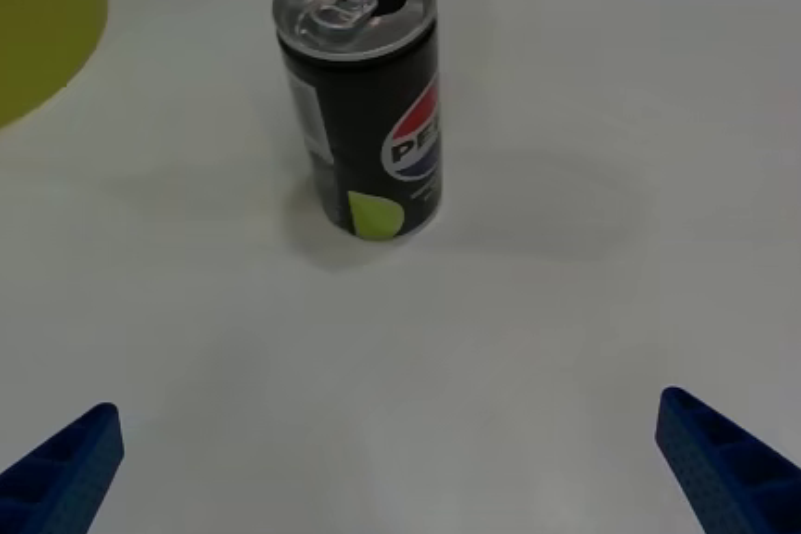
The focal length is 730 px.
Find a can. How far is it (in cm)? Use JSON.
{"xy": [360, 50], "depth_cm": 21.7}
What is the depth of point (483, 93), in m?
0.341
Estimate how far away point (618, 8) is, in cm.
36.7
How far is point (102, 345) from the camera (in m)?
0.282
